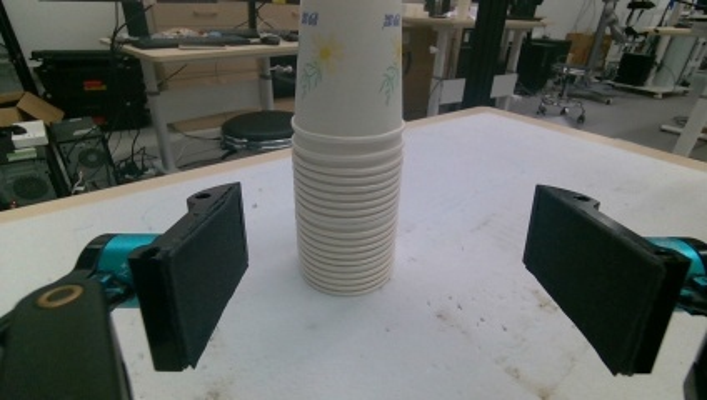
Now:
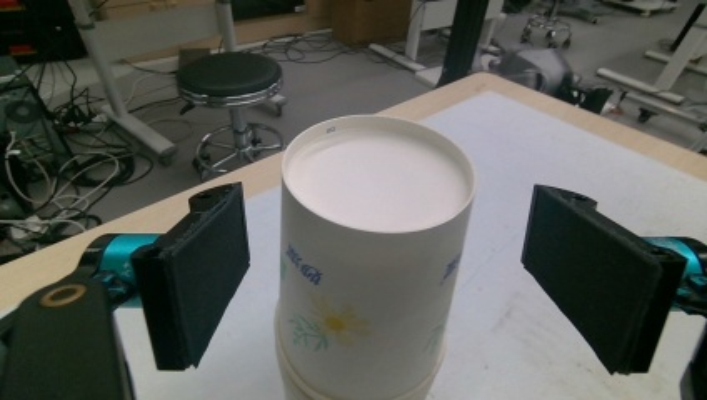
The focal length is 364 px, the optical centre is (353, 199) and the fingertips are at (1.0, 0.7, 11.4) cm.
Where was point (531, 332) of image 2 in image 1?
[503, 233]
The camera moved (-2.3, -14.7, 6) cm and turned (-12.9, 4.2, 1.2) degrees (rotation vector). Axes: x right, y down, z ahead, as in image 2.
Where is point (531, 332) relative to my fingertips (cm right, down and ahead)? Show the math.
In image 1: (503, 233)
Lens distortion: small
Corrected for the turn = (503, 233) rotated by (12.9, -4.2, -1.2) degrees = (473, 148)
Disparity in y = 148 - 332 = -184 px
Pixels from centre = 148 - 199 = -51 px
Depth = (focal length * move down - pixels from centre * move ahead) / disparity = (364 * (-14.7) - (-51) * 6) / (-184) = (-5350.8 - (-306)) / (-184) = -5044.8 / (-184) = 27.4 cm
Right of the camera = (x - centre x) * depth / focal length = (531 - 353) * 27.4 / 364 = 13.4 cm
Down from the camera = (y - centre y) * depth / focal length = (332 - 199) * 27.4 / 364 = 10.0 cm
Offset = (right, down, depth) - fingertips = (13.4, 10.0, 27.4) - (1.0, 0.7, 11.4) = (12.4, 9.3, 16.0) cm
Between the fingers? no
